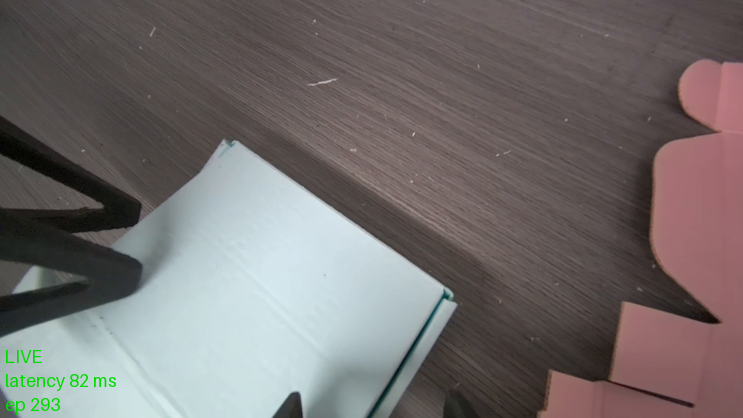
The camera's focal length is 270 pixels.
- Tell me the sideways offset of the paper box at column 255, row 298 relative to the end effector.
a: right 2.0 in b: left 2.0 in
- b
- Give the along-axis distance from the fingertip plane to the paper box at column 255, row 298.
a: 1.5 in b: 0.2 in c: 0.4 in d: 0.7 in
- a
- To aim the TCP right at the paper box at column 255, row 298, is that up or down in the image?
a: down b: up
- b
